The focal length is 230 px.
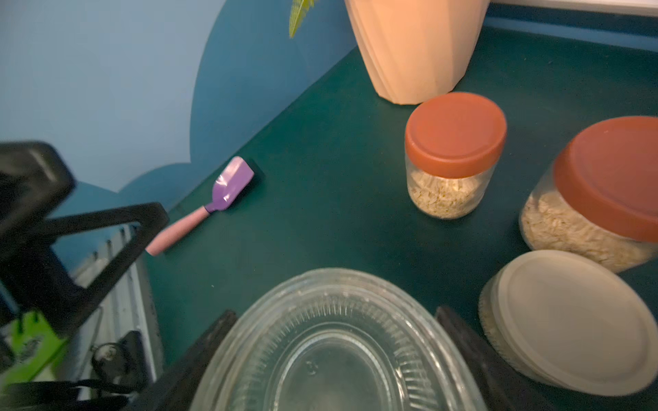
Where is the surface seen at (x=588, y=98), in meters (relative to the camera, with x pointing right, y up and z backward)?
(0.338, 0.113, -0.299)

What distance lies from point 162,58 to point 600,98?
2.065 feet

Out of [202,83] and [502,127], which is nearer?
[502,127]

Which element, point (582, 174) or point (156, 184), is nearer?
point (582, 174)

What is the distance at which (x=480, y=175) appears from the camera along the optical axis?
0.20 meters

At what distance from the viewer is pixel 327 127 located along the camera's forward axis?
428 mm

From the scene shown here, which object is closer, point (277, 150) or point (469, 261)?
point (469, 261)

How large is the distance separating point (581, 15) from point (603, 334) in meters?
0.40

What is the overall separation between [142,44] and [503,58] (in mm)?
573

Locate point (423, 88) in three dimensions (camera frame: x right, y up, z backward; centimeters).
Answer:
(14.0, 14.4, -34.3)

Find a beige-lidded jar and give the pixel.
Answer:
(570, 320)

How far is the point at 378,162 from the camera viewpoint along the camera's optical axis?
35.2 centimetres

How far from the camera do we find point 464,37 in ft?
0.89

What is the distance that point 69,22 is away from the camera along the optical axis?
11.94 inches

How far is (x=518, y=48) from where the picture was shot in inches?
14.90

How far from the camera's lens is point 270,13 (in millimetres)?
417

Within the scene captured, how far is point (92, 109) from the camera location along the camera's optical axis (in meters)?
0.36

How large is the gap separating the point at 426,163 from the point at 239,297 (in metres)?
0.28

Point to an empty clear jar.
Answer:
(331,348)
